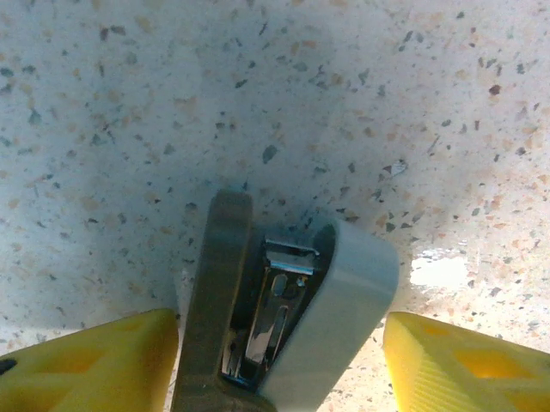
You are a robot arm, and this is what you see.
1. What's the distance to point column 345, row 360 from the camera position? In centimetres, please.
7.4cm
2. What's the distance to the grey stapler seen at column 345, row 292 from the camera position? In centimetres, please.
6.7cm
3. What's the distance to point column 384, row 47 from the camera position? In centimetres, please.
7.3cm
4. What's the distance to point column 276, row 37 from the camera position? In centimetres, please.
7.1cm
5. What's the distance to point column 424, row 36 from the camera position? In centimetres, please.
7.2cm
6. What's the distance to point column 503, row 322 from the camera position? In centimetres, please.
10.1cm
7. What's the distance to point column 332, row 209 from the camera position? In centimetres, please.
8.6cm
